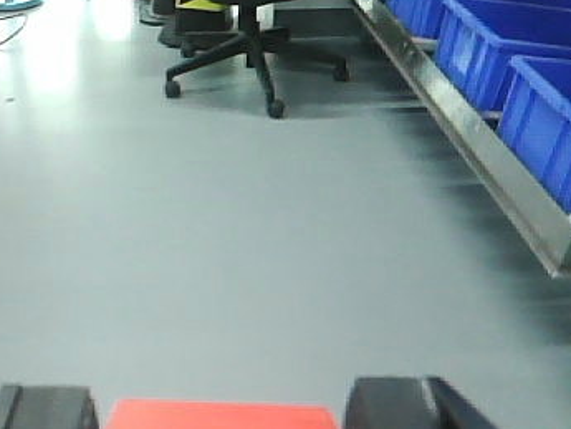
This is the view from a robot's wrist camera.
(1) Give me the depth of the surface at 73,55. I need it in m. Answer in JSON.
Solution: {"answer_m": 2.953}
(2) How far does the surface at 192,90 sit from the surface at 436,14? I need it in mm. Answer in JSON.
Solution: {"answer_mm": 911}
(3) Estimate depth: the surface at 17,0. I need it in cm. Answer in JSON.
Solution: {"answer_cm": 330.9}
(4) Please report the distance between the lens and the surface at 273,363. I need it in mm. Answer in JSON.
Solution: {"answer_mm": 1617}
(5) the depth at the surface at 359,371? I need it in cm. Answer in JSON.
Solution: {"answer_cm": 161.6}
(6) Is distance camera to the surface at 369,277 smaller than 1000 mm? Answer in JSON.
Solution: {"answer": false}
